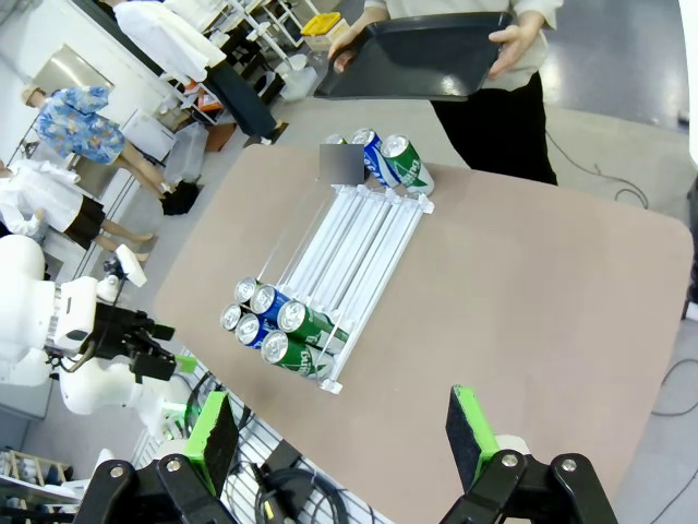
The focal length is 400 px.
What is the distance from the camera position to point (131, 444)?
7.356ft

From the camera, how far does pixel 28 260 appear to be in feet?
1.238

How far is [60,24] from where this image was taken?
2471mm

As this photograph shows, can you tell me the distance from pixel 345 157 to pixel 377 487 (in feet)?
1.986

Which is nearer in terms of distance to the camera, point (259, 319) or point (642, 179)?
point (259, 319)

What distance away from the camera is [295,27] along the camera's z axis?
3.198m

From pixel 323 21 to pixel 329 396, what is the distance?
3092 millimetres

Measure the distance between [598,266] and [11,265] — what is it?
787mm

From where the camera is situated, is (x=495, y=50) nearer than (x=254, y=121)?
Yes

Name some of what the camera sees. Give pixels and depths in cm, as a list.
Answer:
- person (496, 103): 82.6 cm
- dark tray (420, 55): 64.7 cm

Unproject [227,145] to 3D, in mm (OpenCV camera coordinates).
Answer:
(-989, -1023, 3012)

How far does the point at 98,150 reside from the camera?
232.9 centimetres

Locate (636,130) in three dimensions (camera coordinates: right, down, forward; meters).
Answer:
(1.320, -0.650, 1.405)

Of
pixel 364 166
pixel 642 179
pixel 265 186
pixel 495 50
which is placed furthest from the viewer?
pixel 642 179

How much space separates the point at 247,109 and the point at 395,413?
2432 millimetres

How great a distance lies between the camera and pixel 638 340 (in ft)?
1.444

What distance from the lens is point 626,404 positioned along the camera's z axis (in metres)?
0.416

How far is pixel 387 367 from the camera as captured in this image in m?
0.628
